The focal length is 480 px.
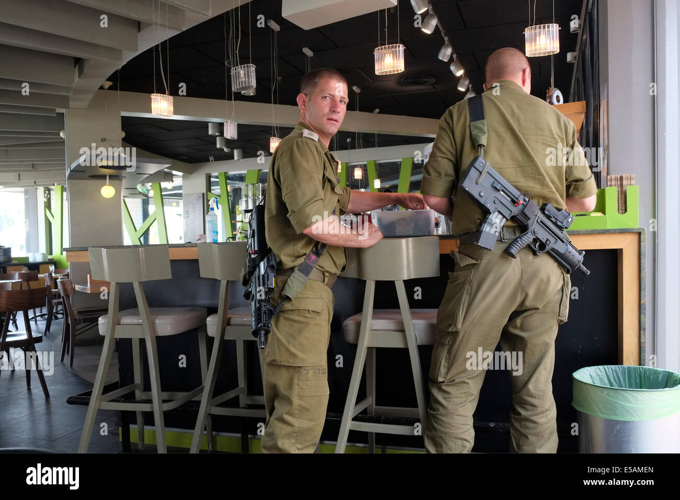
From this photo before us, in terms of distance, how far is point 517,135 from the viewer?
1704 millimetres

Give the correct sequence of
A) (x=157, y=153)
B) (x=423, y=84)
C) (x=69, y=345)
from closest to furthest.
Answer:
(x=69, y=345) < (x=423, y=84) < (x=157, y=153)

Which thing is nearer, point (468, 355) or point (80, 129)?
point (468, 355)

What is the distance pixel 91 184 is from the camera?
6.80 metres

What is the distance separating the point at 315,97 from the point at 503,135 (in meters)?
0.71

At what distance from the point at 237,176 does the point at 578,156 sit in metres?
12.2

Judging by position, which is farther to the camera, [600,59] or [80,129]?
[80,129]

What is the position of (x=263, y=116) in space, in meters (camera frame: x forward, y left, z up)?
(8.11, 1.29, 2.23)

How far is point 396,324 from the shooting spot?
200 centimetres

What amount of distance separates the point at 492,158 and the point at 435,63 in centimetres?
517

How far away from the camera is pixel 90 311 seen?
5.18 meters

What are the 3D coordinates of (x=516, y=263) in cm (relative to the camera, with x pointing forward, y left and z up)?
(169, -62, -5)

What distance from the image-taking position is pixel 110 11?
3.88 meters

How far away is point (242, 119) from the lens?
26.4 feet

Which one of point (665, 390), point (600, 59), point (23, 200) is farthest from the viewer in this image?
point (23, 200)

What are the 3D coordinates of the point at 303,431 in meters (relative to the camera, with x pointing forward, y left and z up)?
(1.71, 0.13, -0.64)

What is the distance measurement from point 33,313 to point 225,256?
7813mm

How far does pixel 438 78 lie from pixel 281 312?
6076 millimetres

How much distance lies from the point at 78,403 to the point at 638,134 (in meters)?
3.45

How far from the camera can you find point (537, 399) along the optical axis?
5.78ft

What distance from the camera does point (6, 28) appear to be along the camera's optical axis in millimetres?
4227

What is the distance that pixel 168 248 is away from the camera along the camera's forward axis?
271cm

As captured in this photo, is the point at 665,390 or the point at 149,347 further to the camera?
the point at 149,347
